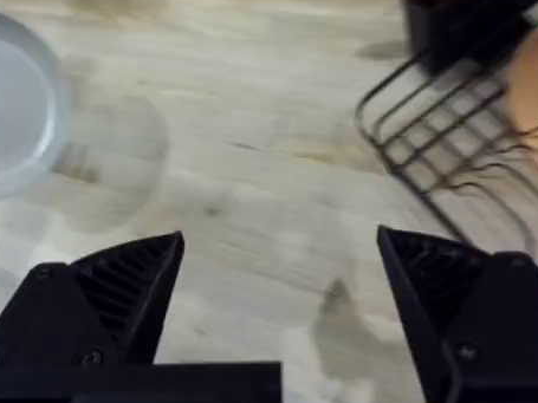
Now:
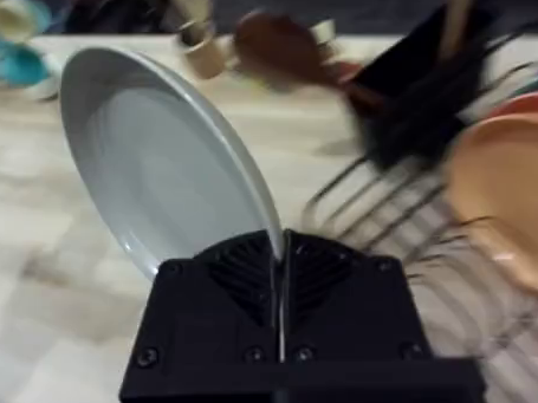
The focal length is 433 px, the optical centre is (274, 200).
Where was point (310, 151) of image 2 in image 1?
[353, 52]
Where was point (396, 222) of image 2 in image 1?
[448, 129]
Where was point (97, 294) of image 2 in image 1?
[130, 195]
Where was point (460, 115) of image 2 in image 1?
[526, 14]
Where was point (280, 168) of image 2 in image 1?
[322, 69]
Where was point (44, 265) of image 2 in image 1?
[75, 164]
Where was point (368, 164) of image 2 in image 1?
[417, 68]
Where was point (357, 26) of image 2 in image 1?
out of view
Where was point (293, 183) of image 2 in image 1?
[336, 86]
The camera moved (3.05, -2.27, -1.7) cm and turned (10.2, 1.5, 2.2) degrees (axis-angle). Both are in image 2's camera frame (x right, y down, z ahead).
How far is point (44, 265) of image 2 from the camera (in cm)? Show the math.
Same point in image 1: (75, 164)
Lens distortion: small
With the camera's turn undone = (75, 164) rotated by (-10.2, -1.5, -2.2) degrees = (61, 249)
Disparity in x = 61 - 44 = 17 px
Pixels from centre = 61 - 274 = -213 px
Depth = (focal length × move right - pixels from centre × move ahead) / disparity = (433 × 3.05 - (-213) × (-1.7)) / 17 = (1320.65 - 362.1) / 17 = 958.55 / 17 = 56.4 cm
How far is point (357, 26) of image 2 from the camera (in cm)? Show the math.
Same point in image 1: out of view, so can't triangulate
Estimated depth ≈ 162.0 cm
